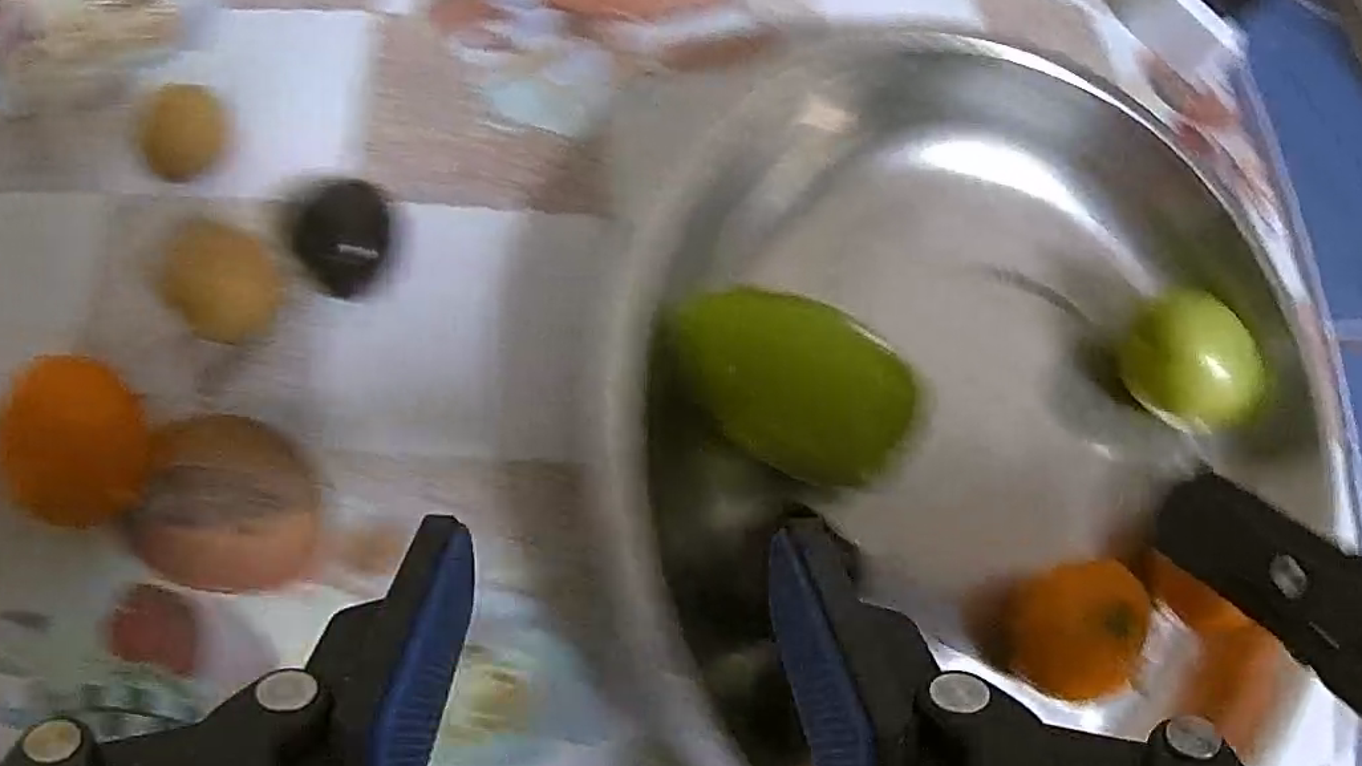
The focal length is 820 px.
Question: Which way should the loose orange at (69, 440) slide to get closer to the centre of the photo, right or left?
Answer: Right.

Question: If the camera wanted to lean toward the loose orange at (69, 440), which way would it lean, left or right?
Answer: Left.

